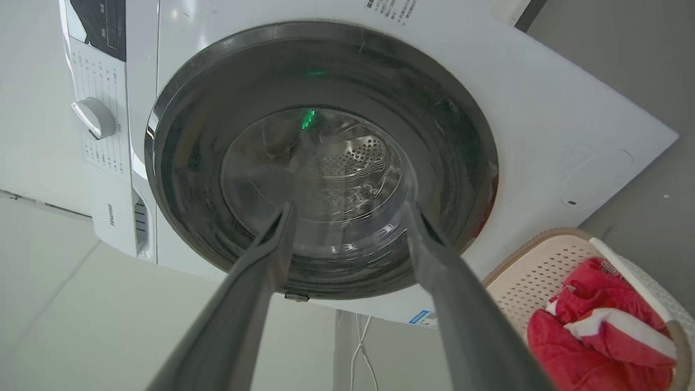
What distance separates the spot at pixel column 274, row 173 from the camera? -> 44.1 cm
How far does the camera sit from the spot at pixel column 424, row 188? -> 39.3 cm
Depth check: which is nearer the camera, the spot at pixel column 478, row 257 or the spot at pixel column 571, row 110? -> the spot at pixel column 571, row 110
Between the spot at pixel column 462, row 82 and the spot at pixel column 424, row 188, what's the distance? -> 14.5 cm
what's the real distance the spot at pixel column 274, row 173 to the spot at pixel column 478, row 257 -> 41.8 cm
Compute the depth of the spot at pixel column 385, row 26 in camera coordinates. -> 29.3 cm
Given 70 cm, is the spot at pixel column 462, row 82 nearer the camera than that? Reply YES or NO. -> YES
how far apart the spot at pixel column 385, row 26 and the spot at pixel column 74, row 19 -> 37.5 cm
